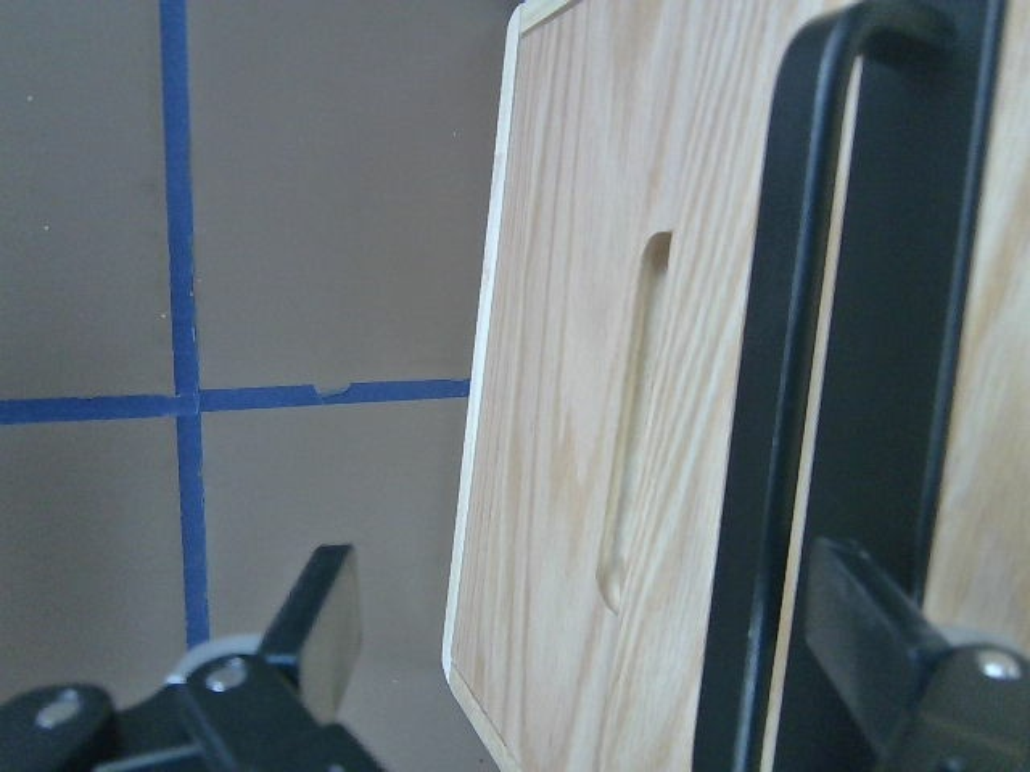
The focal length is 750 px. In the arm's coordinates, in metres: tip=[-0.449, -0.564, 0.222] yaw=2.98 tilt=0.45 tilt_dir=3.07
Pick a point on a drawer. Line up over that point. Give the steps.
Drawer: pixel (557, 404)
Where the gripper would land: (361, 397)
Error right in the image: about 0.055 m
Error up in the image: about 0.008 m
Image right, in the arm's axes = (cos(yaw), sin(yaw)) = (cos(2.98), sin(2.98)) = (-0.987, 0.161)
Image up, in the arm's axes = (-sin(yaw), cos(yaw)) = (-0.161, -0.987)
Move = error right * image right + error up * image up = 0.055 * (-0.987, 0.161) + 0.008 * (-0.161, -0.987) = (-0.056, 0.001) m
New position = tip + move = (-0.449, -0.564) + (-0.056, 0.001) = (-0.505, -0.563) m
Distance to move = sqrt((-0.056)^2 + 0.001^2) = 0.056 m
Lined up to begin with (within 0.02 m)? 0.056 >= 0.02, so no
